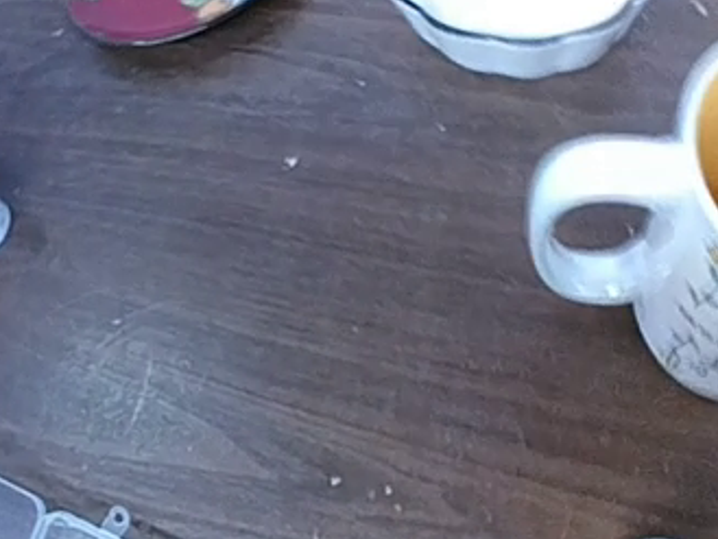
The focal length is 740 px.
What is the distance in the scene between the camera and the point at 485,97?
344 millimetres

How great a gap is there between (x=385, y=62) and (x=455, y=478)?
0.670ft

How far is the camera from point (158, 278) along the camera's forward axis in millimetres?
342

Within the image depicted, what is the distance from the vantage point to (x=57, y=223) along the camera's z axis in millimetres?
368

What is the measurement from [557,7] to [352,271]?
6.34 inches

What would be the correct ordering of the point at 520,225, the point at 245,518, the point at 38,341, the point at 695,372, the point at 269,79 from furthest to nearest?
the point at 269,79 → the point at 38,341 → the point at 520,225 → the point at 245,518 → the point at 695,372

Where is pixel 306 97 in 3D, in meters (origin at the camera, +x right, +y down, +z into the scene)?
(-0.026, -0.086, 0.365)

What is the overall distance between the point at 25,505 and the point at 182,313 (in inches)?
4.70

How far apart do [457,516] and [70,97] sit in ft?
1.019

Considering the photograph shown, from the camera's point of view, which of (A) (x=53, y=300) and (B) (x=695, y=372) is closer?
(B) (x=695, y=372)

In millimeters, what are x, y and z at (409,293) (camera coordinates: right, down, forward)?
(21, 10, 314)

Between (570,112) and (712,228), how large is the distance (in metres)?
0.165

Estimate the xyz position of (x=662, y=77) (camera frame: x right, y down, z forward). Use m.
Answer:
(0.147, -0.092, 0.330)

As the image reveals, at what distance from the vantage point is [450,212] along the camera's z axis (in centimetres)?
32.5

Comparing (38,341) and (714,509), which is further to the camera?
(38,341)

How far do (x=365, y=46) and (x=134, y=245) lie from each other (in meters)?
0.154

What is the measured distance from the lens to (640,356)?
28.4 centimetres

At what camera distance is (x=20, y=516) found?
0.309m

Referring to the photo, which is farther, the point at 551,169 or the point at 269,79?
the point at 269,79

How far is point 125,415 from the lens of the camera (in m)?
0.319

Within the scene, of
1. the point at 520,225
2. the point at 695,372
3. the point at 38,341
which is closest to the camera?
the point at 695,372

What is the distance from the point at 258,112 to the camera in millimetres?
367

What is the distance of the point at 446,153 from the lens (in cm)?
33.6
